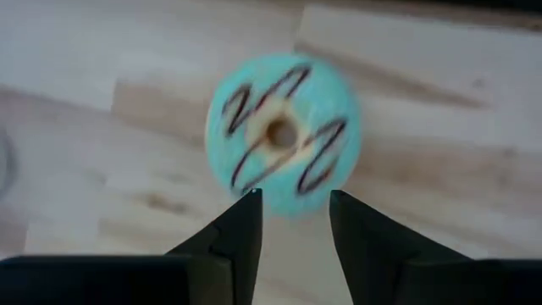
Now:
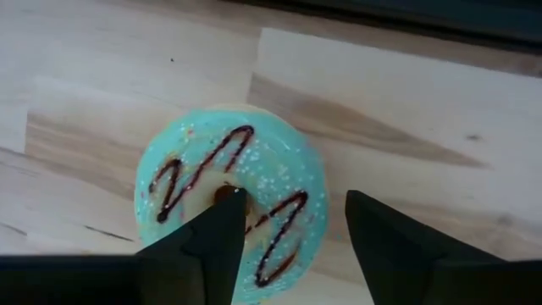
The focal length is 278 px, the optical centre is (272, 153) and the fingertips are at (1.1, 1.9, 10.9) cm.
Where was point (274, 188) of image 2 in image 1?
[322, 114]
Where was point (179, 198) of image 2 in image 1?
[246, 117]
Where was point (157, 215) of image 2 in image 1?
[226, 131]
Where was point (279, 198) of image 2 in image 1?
[325, 122]
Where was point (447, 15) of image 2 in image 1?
out of view
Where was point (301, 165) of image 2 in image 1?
[344, 97]
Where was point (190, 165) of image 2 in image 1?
[258, 91]
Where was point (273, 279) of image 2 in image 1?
[312, 188]
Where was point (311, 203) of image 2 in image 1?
[348, 130]
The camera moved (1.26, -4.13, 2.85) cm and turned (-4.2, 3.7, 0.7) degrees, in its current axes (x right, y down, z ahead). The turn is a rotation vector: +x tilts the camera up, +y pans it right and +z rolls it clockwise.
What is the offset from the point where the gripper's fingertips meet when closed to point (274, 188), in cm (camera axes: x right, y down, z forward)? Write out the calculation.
Match in image 1: (322, 114)
Lens distortion: small
With the camera's turn undone = (322, 114) rotated by (4.2, -3.7, -0.7) degrees = (304, 93)
Shift in y = 93 − 188 = -95 px
Pixels from centre = 93 − 153 = -60 px
Depth = (focal length × move down − pixels from centre × move ahead) ÷ shift = (278 × (-4.13) − (-60) × 2.85) ÷ (-95) = (-1148.14 − (-171)) ÷ (-95) = -977.14 ÷ (-95) = 10.3 cm
Right of the camera = (x − centre x) × depth ÷ focal length = (274 − 272) × 10.3 ÷ 278 = 0.1 cm
Down from the camera = (y − centre y) × depth ÷ focal length = (188 − 153) × 10.3 ÷ 278 = 1.3 cm
From the fingertips = (right, down, depth) − fingertips = (0.1, 1.3, 10.3) − (1.1, 1.9, 10.9) = (-1.0, -0.6, -0.6) cm
Would the fingertips close on that exact spot? yes
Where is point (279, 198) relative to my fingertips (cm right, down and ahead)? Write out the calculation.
Match in image 1: (325, 122)
Lens distortion: small
With the camera's turn undone = (325, 122) rotated by (4.2, -3.7, -0.7) degrees = (307, 101)
Shift in y = 101 − 198 = -97 px
Pixels from centre = 101 − 153 = -52 px
Depth = (focal length × move down − pixels from centre × move ahead) ÷ shift = (278 × (-4.13) − (-52) × 2.85) ÷ (-97) = (-1148.14 − (-148.2)) ÷ (-97) = -999.94 ÷ (-97) = 10.3 cm
Right of the camera = (x − centre x) × depth ÷ focal length = (279 − 272) × 10.3 ÷ 278 = 0.3 cm
Down from the camera = (y − centre y) × depth ÷ focal length = (198 − 153) × 10.3 ÷ 278 = 1.7 cm
From the fingertips = (right, down, depth) − fingertips = (0.3, 1.7, 10.3) − (1.1, 1.9, 10.9) = (-0.8, -0.2, -0.6) cm
Would the fingertips close on that exact spot? yes
